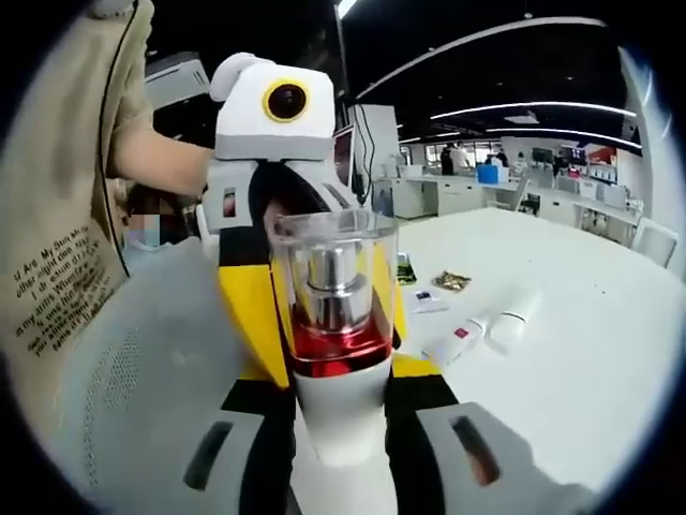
Measured point to point, the white bottle at (x=338, y=413) and the spot at pixel (x=523, y=226) are 93.7 cm apart.
Of the white bottle at (x=338, y=413) and the spot at pixel (x=523, y=226), the one sitting further away is the spot at pixel (x=523, y=226).
The scene depth at the spot at pixel (x=432, y=212) is 387.7 cm.
The scene depth at the spot at pixel (x=243, y=171) is 13.1 cm.
In the real scene, the spot at pixel (x=408, y=218) and the spot at pixel (x=357, y=333) are separated by 410.3 cm, point to point.
